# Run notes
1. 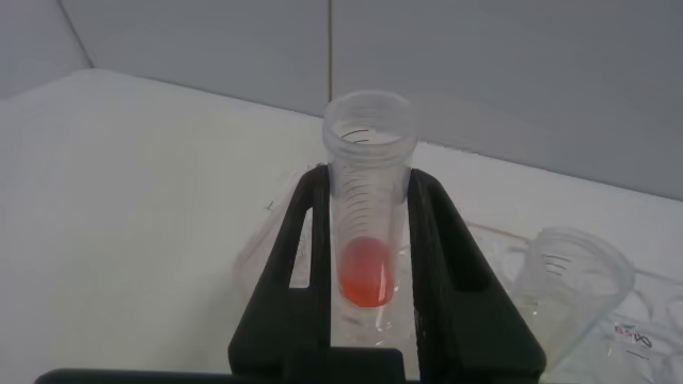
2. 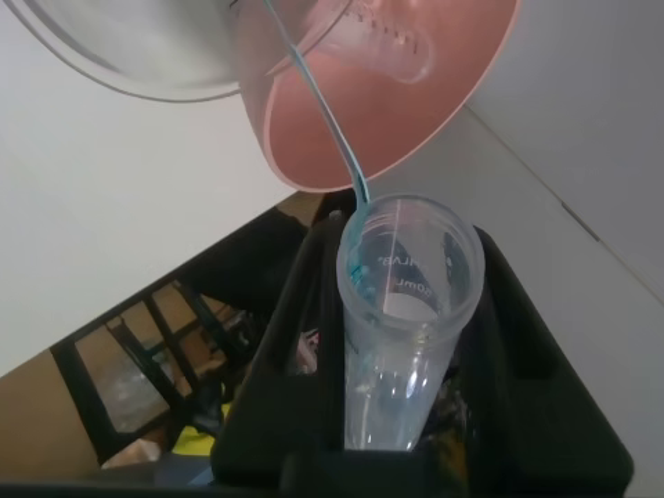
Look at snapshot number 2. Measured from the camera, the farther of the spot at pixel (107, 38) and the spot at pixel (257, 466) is the spot at pixel (107, 38).
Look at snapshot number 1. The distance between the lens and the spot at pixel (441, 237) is 9.6 centimeters.
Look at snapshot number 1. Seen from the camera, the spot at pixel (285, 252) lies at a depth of 9.3 centimeters.
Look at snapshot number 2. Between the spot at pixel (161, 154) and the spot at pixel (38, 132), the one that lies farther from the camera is the spot at pixel (161, 154).
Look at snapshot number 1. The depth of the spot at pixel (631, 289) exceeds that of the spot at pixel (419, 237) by 13.9 centimeters.
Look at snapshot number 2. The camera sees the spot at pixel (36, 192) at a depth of 23.7 centimeters.
